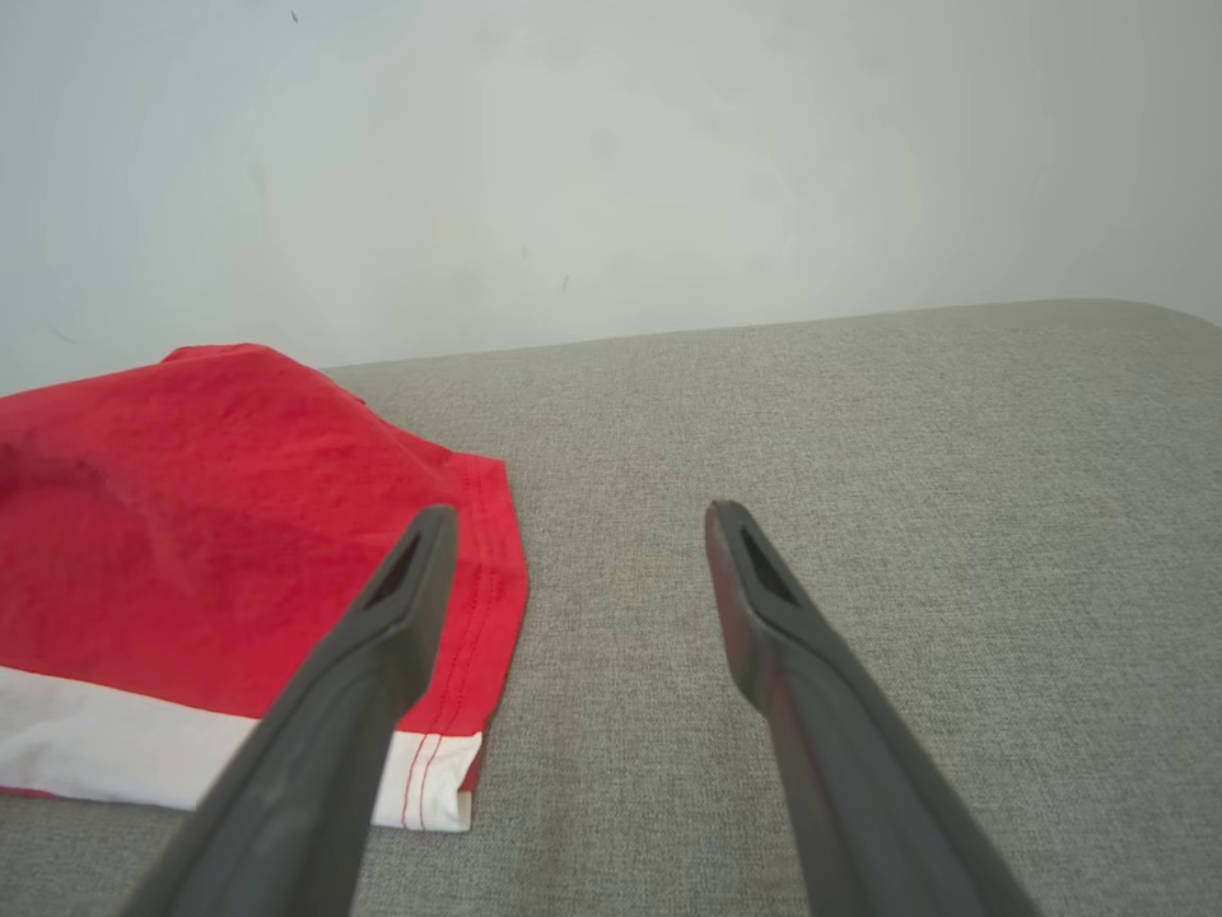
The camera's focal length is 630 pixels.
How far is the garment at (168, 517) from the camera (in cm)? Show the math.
Real size ≈ 15.2 cm
Endpoints: (141, 801), (184, 350)
Size in the image = sqrt((184 - 141)^2 + (801 - 350)^2) = 453 px
Distance from the camera = focal length * real size / size in the image = 630 * 15.2 / 453 = 21.1 cm
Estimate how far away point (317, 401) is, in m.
0.23
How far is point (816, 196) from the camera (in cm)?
52.2
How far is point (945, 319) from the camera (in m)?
0.39
